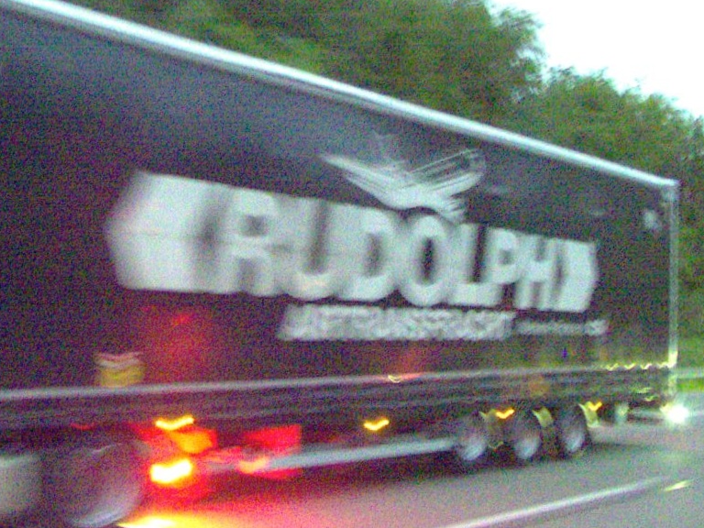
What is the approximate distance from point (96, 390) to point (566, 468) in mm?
7159

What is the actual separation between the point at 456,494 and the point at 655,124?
6922cm

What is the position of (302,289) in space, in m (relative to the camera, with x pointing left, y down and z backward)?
(0.46, 0.23, -8.64)

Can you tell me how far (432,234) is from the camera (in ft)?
34.2

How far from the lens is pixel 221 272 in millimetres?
7818

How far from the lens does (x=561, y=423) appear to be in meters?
13.1

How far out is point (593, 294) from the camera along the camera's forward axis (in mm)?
13471

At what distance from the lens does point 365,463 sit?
959 cm

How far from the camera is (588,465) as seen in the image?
1240 cm

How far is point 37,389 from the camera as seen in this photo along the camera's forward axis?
6198 millimetres

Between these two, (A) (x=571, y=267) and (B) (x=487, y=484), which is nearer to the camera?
(B) (x=487, y=484)

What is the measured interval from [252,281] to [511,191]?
471 cm

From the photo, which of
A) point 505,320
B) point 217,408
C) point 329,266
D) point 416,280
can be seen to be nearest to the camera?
point 217,408

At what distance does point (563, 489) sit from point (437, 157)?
12.1ft

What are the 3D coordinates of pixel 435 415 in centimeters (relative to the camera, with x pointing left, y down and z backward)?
(-93, 168, -1082)

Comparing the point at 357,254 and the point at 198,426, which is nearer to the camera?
the point at 198,426

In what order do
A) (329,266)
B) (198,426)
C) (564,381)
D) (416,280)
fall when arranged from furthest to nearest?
(564,381) → (416,280) → (329,266) → (198,426)

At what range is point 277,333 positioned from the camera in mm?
8281

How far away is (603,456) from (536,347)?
86.6 inches

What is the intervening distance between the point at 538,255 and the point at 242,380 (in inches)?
216

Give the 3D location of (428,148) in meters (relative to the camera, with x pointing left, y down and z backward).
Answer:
(-0.77, -1.17, -10.29)

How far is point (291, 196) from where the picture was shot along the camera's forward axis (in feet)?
28.1

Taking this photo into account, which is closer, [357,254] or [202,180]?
[202,180]
